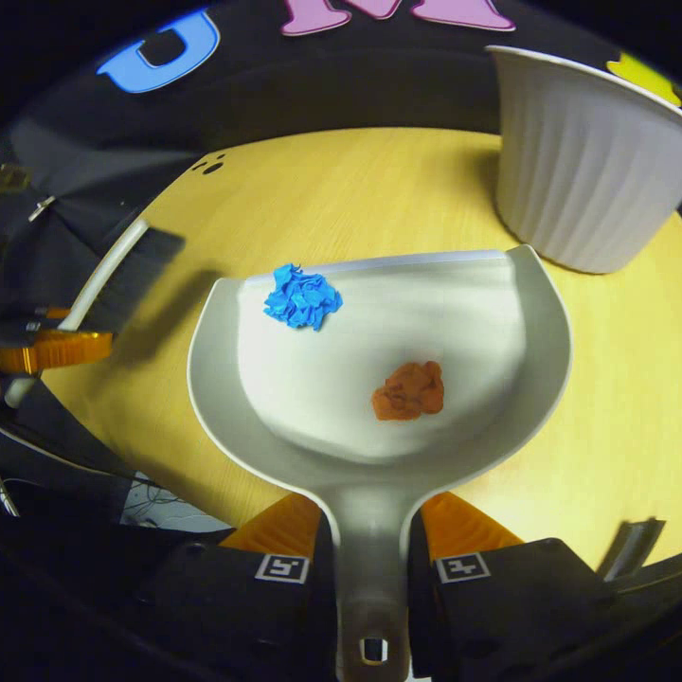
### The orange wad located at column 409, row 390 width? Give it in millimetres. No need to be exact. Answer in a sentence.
That'd be about 39 millimetres.

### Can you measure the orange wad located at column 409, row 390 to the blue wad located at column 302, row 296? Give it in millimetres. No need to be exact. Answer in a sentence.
That's roughly 90 millimetres.

